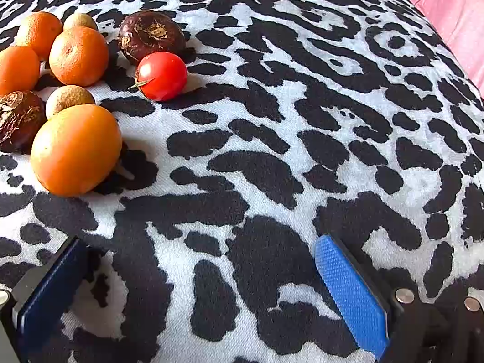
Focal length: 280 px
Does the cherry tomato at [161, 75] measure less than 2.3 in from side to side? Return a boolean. true
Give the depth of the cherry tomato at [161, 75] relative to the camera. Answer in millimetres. That's 142 mm.
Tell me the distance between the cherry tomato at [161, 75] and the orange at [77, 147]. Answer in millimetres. It's about 60 mm.
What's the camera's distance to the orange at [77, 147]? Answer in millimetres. About 105 mm.
